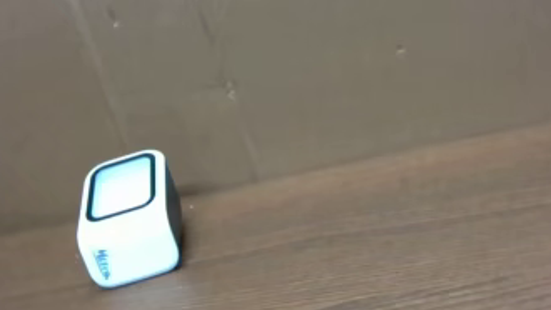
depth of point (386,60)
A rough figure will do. 588 mm.
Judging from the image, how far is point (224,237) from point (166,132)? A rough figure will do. 171 mm.
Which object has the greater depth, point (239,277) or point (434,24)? Point (434,24).
